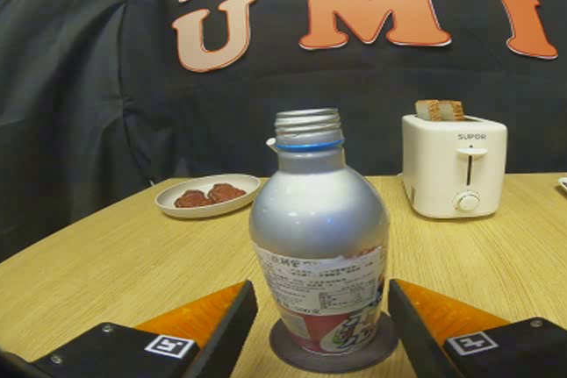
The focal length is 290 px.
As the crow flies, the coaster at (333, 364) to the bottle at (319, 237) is 12.3 cm.
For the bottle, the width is 6.3 cm.
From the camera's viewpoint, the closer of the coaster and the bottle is the bottle.
